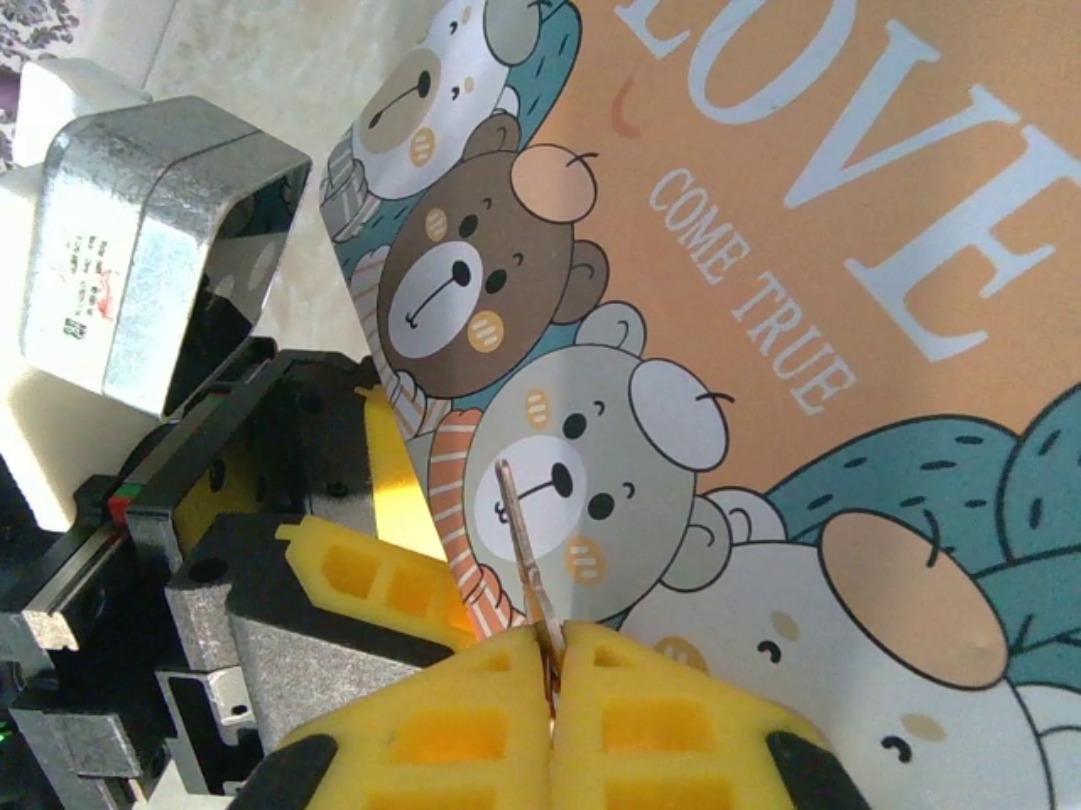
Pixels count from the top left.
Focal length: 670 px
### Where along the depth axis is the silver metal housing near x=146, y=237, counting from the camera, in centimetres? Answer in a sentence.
The silver metal housing near x=146, y=237 appears at a camera distance of 8.7 centimetres.

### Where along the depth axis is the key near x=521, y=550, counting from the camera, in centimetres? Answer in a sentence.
The key near x=521, y=550 appears at a camera distance of 10.2 centimetres.

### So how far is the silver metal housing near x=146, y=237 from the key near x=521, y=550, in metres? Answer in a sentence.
distance from the silver metal housing near x=146, y=237 to the key near x=521, y=550 is roughly 0.068 metres

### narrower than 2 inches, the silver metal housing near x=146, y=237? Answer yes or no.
Yes

